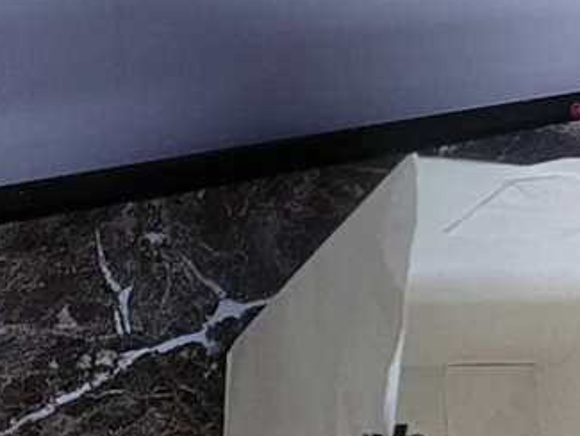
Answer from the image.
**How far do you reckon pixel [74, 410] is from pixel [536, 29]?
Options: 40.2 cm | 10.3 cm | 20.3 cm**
40.2 cm

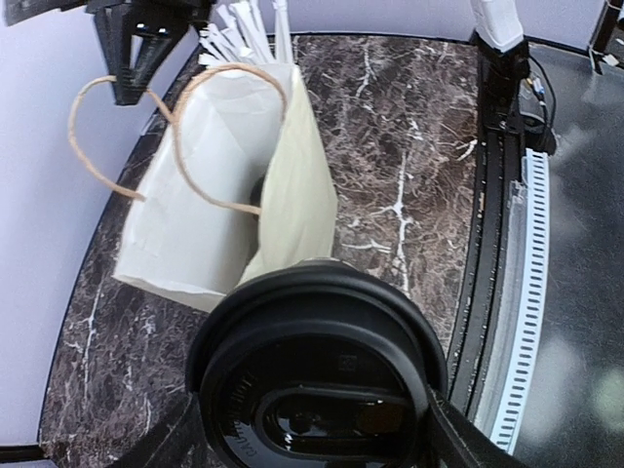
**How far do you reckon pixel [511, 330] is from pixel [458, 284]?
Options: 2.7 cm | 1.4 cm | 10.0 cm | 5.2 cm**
10.0 cm

